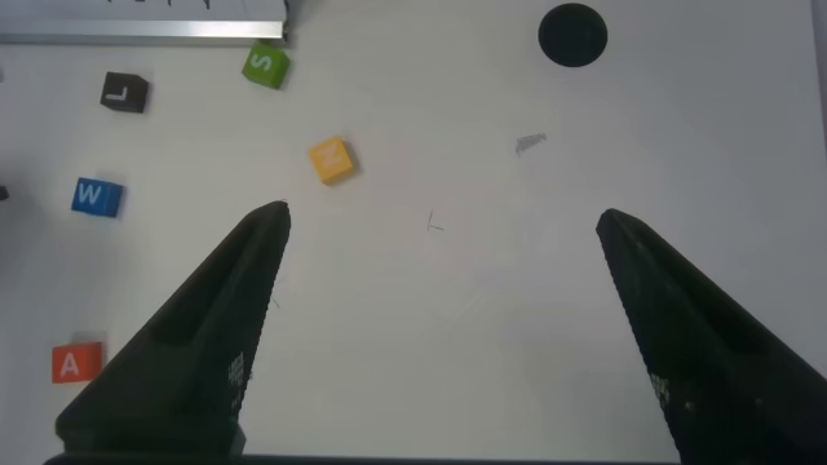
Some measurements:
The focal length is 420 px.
Query: What's the actual width across the yellow tile?
Result: 2.9 centimeters
Query: What is the depth value of the block at [124, 92]?
Result: 35.7 centimeters
Query: Compute the depth of the yellow tile in camera coordinates.
Result: 34.3 centimeters
